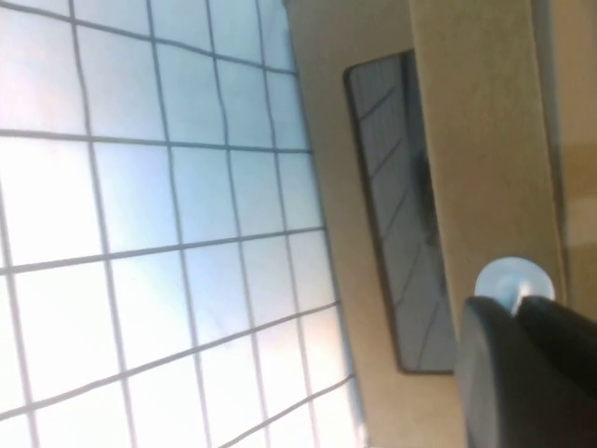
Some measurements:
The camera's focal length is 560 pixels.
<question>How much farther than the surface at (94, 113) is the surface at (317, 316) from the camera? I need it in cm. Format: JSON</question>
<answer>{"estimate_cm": 10.4}</answer>
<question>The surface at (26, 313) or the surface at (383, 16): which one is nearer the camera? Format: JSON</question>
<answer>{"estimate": "surface at (26, 313)"}</answer>
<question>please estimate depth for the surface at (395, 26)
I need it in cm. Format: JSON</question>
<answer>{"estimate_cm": 29.6}</answer>
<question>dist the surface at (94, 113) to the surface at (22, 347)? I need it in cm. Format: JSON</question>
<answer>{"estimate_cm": 10.0}</answer>
